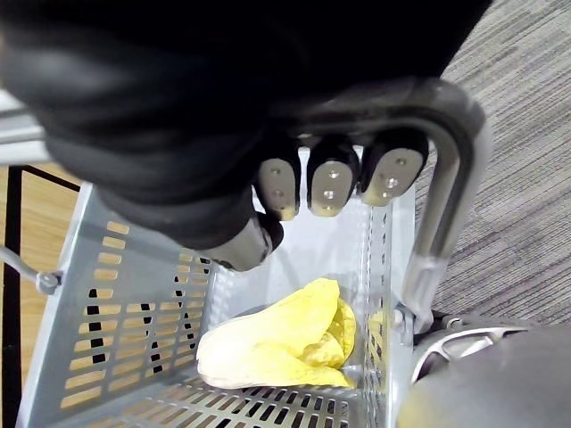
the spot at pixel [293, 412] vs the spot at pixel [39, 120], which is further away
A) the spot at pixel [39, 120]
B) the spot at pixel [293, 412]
B
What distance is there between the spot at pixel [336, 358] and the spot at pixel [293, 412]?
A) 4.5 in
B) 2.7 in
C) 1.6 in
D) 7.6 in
B
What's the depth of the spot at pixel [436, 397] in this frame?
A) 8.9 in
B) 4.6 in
B
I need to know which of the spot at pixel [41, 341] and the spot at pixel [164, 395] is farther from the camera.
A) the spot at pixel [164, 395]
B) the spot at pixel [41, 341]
A
